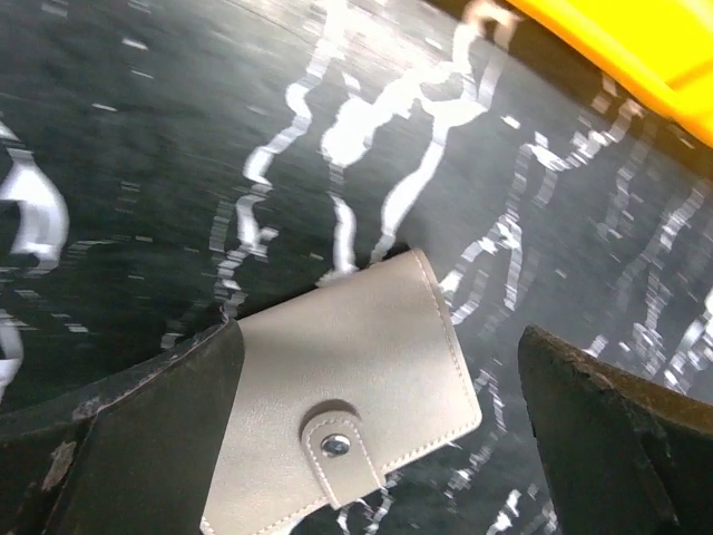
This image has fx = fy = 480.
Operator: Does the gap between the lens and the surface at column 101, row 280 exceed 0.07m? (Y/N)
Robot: Y.
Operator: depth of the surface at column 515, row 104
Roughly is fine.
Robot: Roughly 16cm from the viewpoint.
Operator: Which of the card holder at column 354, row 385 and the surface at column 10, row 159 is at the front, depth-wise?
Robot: Pretty sure it's the surface at column 10, row 159.
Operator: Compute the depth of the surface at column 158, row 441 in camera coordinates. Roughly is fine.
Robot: Estimated at 10cm.
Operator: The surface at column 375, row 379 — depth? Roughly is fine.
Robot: That's 16cm.
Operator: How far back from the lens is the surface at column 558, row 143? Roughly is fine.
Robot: Somewhere near 17cm.
